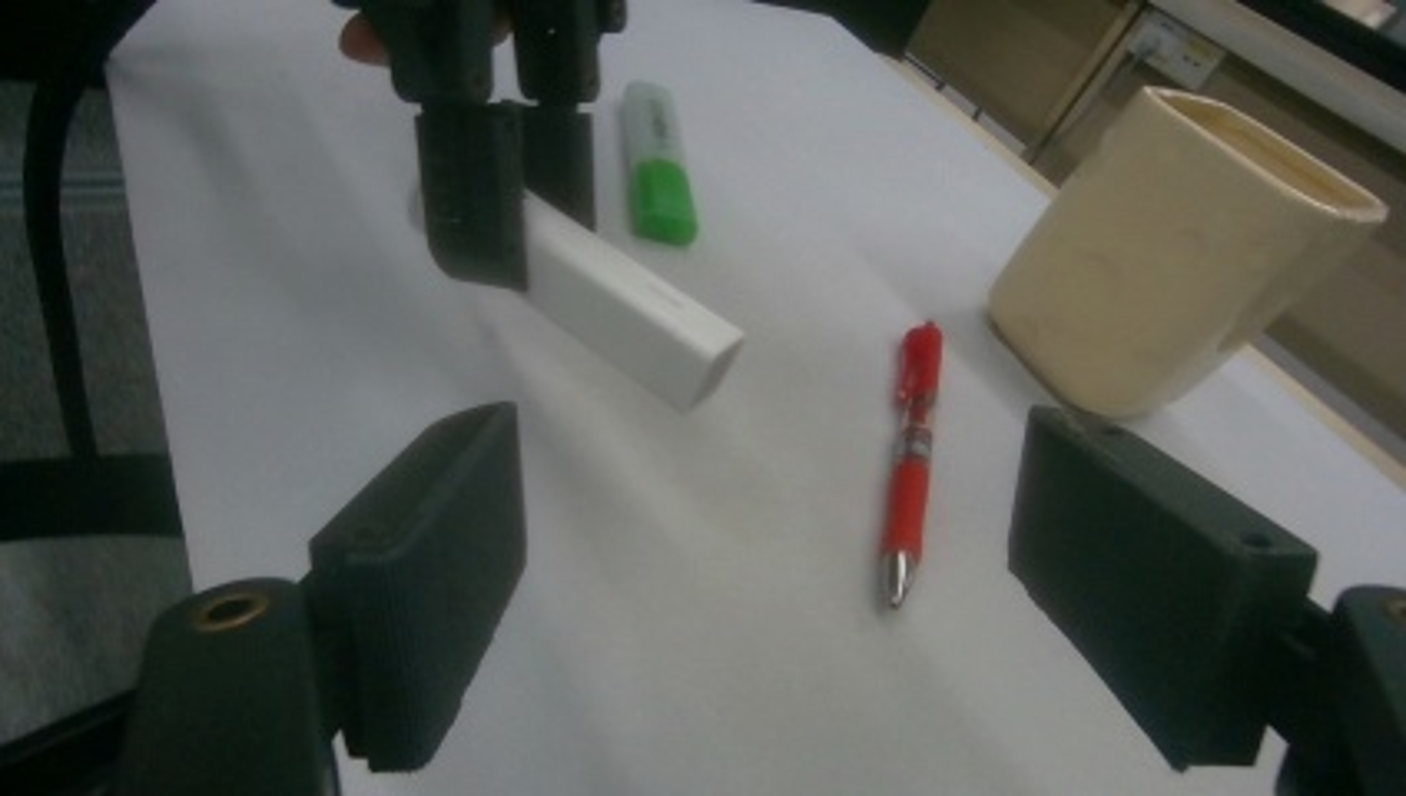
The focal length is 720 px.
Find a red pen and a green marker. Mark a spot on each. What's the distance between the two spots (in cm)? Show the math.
Red pen: pixel (920, 356), depth ≈ 27.9 cm
Green marker: pixel (661, 197), depth ≈ 28.8 cm
Difference in the image plane ≈ 11.9 cm
Depth difference = 28.8 − 27.9 = 0.9 cm
Distance = √(difference in the image plane² + depth difference²) = √(11.9² + 0.9²) = 11.9 cm
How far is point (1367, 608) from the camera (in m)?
0.062
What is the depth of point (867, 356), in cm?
28.6
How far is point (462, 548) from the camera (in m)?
0.078
